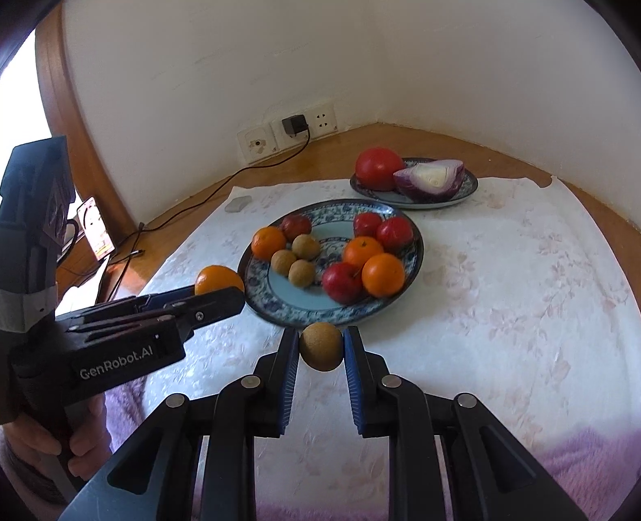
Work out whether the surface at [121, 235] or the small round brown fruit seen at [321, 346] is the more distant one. The surface at [121, 235]
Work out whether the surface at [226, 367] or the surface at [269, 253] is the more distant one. The surface at [269, 253]
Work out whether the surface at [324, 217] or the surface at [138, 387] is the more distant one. The surface at [324, 217]
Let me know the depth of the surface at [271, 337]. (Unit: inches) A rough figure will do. About 8 inches
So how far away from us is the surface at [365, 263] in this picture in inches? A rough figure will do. About 7 inches
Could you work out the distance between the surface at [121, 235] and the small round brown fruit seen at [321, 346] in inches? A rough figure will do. About 25 inches
